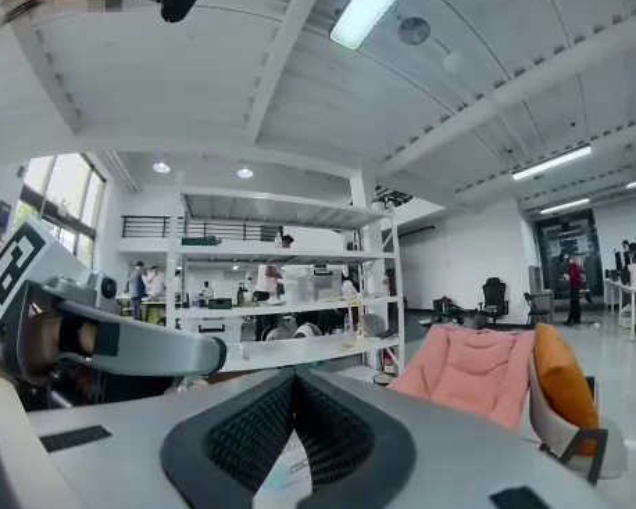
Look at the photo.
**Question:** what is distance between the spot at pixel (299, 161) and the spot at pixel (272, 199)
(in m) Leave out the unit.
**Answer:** 1.09

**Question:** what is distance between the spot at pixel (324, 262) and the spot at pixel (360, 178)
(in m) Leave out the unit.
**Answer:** 1.24

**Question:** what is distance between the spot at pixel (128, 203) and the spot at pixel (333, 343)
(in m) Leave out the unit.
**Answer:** 6.66

